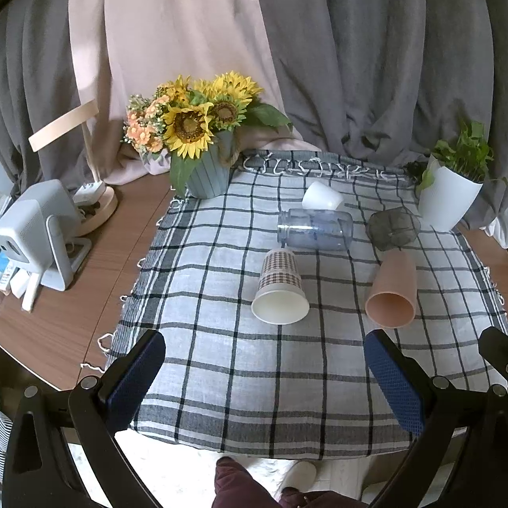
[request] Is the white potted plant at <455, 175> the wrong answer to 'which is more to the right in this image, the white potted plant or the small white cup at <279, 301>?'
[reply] no
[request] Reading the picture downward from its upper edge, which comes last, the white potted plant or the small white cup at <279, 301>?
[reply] the small white cup
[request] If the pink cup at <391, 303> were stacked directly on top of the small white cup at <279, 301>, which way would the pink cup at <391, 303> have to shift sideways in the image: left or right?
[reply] left
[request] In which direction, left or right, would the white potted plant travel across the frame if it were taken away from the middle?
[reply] right
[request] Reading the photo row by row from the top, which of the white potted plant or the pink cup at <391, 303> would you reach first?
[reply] the white potted plant
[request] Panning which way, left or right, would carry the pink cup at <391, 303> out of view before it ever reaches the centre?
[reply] left
